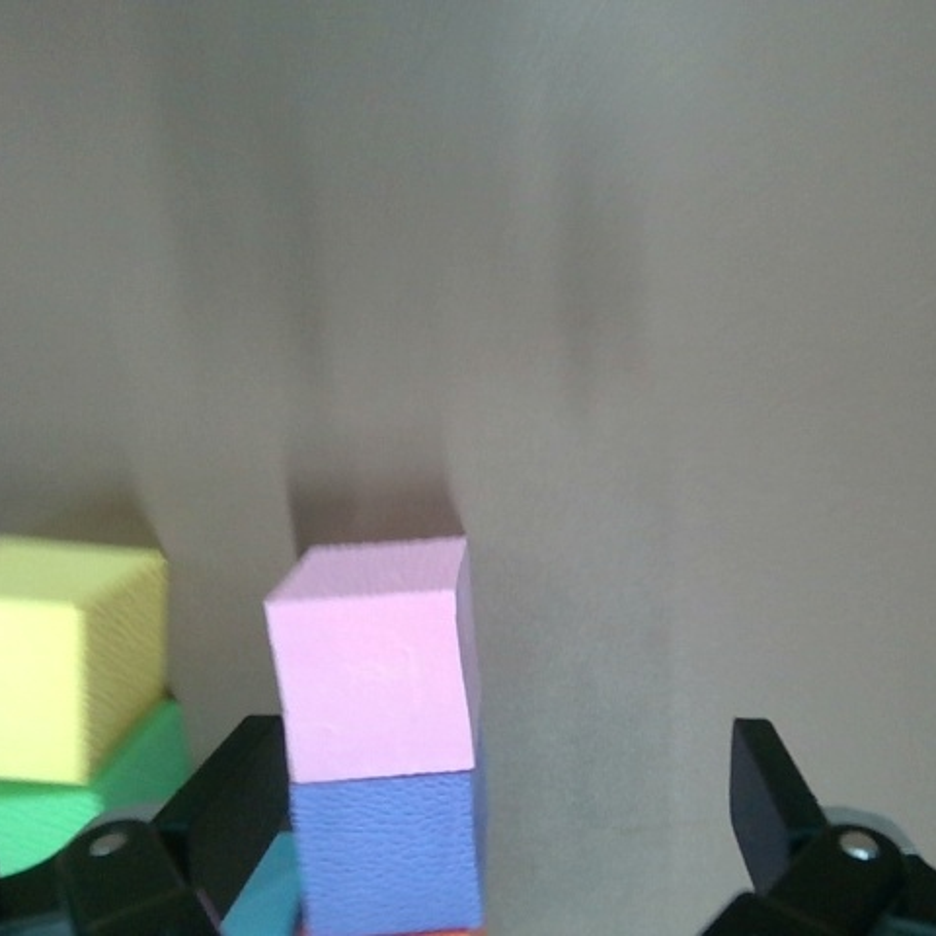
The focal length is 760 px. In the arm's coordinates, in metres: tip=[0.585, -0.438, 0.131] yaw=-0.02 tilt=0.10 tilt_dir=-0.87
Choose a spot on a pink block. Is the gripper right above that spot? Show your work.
Pink block: at (369, 623)
Going straight down, the gripper lands at: (506, 576)
Error right in the picture ≈ -0.041 m
Error up in the picture ≈ 0.008 m, ignoring height (the point only appears below the landing spot because of the viewpoint)
Picture right, in the arm's axes = (cos(yaw), sin(yaw)) = (cos(-0.02), sin(-0.02)) = (1.000, -0.020)
Picture up, in the arm's axes = (-sin(yaw), cos(yaw)) = (0.020, 1.000)
Move = error right · picture right + error up · picture up = -0.041 · (1.000, -0.020) + 0.008 · (0.020, 1.000) = (-0.041, 0.009) m
Target = tip + move = (0.585, -0.438) + (-0.041, 0.009) = (0.544, -0.429) m
Distance to move = √((-0.041)² + 0.009²) = 0.042 m
Lined up (within 0.02 m)? 0.042 ≥ 0.02, so no
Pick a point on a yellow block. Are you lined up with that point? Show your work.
Yellow block: at (45, 628)
Going straight down, the gripper lands at: (506, 576)
Error right in the picture ≈ -0.142 m
Error up in the picture ≈ 0.006 m, ignoring height (the point only appears below the landing spot because of the viewpoint)
Picture right, in the arm's axes = (cos(yaw), sin(yaw)) = (cos(-0.02), sin(-0.02)) = (1.000, -0.020)
Picture up, in the arm's axes = (-sin(yaw), cos(yaw)) = (0.020, 1.000)
Move = error right · picture right + error up · picture up = -0.142 · (1.000, -0.020) + 0.006 · (0.020, 1.000) = (-0.142, 0.009) m
Target = tip + move = (0.585, -0.438) + (-0.142, 0.009) = (0.443, -0.429) m
Distance to move = √((-0.142)² + 0.009²) = 0.142 m
Lined up (within 0.02 m)? 0.142 ≥ 0.02, so no
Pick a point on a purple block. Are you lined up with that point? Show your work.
Purple block: at (390, 849)
Going straight down, the gripper lands at: (506, 576)
Error right in the picture ≈ -0.039 m
Error up in the picture ≈ -0.067 m
Picture right, in the arm's axes = (cos(yaw), sin(yaw)) = (cos(-0.02), sin(-0.02)) = (1.000, -0.020)
Picture up, in the arm's axes = (-sin(yaw), cos(yaw)) = (0.020, 1.000)
Move = error right · picture right + error up · picture up = -0.039 · (1.000, -0.020) + (-0.067) · (0.020, 1.000) = (-0.040, -0.066) m
Target = tip + move = (0.585, -0.438) + (-0.040, -0.066) = (0.545, -0.504) m
Distance to move = √((-0.040)² + (-0.066)²) = 0.077 m
Lined up (within 0.02 m)? 0.077 ≥ 0.02, so no
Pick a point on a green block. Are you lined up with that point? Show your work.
Green block: at (14, 819)
Going straight down, the gripper lands at: (506, 576)
Error right in the picture ≈ -0.158 m
Error up in the picture ≈ -0.056 m
Picture right, in the arm's axes = (cos(yaw), sin(yaw)) = (cos(-0.02), sin(-0.02)) = (1.000, -0.020)
Picture up, in the arm's axes = (-sin(yaw), cos(yaw)) = (0.020, 1.000)
Move = error right · picture right + error up · picture up = -0.158 · (1.000, -0.020) + (-0.056) · (0.020, 1.000) = (-0.159, -0.053) m
Target = tip + move = (0.585, -0.438) + (-0.159, -0.053) = (0.426, -0.491) m
Distance to move = √((-0.159)² + (-0.053)²) = 0.168 m
Lined up (within 0.02 m)? 0.168 ≥ 0.02, so no
